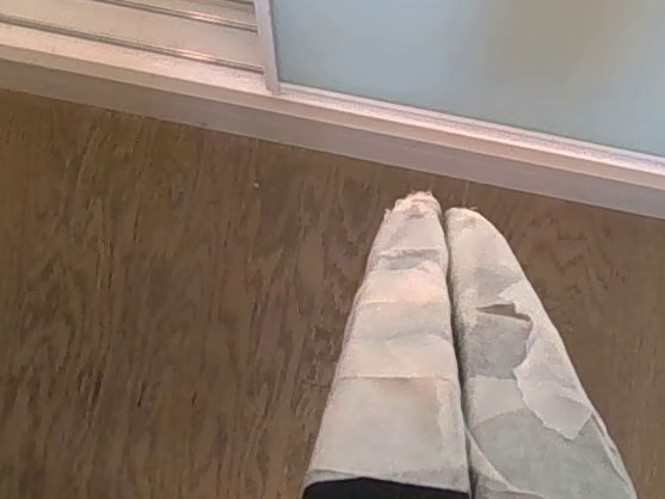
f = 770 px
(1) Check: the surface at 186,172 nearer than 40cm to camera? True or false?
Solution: False
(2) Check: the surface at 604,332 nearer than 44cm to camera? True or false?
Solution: False
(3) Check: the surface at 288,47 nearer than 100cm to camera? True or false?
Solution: True
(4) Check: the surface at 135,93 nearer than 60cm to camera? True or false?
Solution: False
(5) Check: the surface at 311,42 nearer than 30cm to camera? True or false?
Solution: False
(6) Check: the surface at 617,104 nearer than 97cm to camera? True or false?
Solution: True
